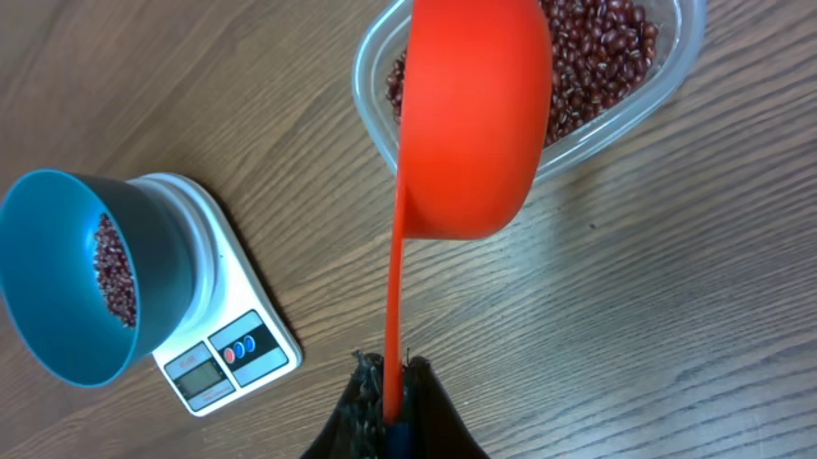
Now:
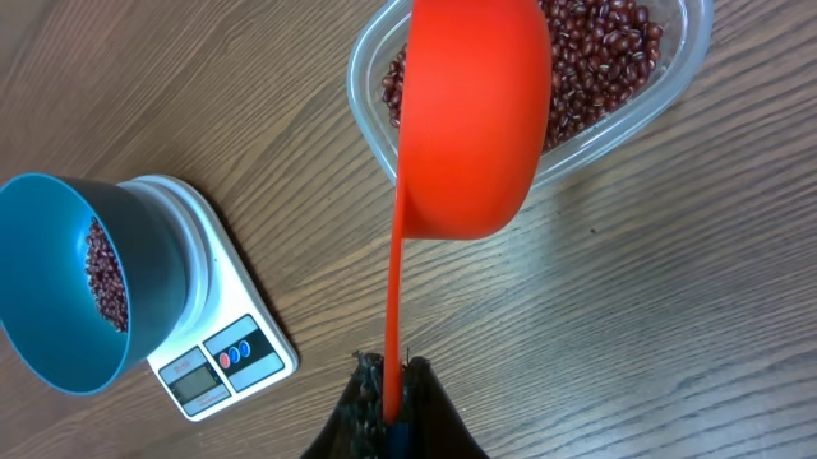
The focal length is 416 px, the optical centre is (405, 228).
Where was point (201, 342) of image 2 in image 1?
[206, 337]
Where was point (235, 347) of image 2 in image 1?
[240, 342]
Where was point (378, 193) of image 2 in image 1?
[381, 190]
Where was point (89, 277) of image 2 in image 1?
[98, 273]
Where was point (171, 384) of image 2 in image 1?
[176, 379]
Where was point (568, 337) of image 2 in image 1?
[568, 331]
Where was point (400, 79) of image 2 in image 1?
[403, 78]
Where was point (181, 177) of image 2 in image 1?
[188, 175]
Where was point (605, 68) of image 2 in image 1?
[603, 66]
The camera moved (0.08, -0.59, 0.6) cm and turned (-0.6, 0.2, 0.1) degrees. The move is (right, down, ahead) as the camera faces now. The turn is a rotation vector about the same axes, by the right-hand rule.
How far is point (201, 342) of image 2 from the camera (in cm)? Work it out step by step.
Same point in image 1: (206, 337)
Lens distortion: small
With the camera's turn undone = (206, 337) rotated by (0.6, -0.2, -0.1) degrees = (205, 333)
Shift in y = 333 - 342 = -9 px, too small to triangulate
Depth ≈ 36.7 cm
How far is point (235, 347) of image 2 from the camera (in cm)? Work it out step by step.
Same point in image 1: (240, 342)
Lens distortion: small
With the camera's turn undone = (240, 342) rotated by (0.6, -0.2, -0.1) degrees = (239, 338)
Shift in y = 338 - 347 = -9 px, too small to triangulate
Depth ≈ 35.5 cm
